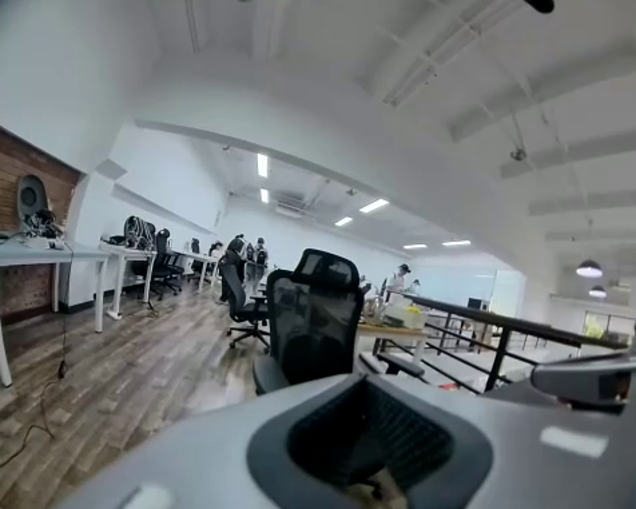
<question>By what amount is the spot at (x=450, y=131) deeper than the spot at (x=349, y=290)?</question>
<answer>1.48 m, approximately.</answer>
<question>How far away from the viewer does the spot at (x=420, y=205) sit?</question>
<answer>It's about 2.41 m away.</answer>
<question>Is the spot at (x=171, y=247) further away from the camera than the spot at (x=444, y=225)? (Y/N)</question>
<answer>Y.</answer>
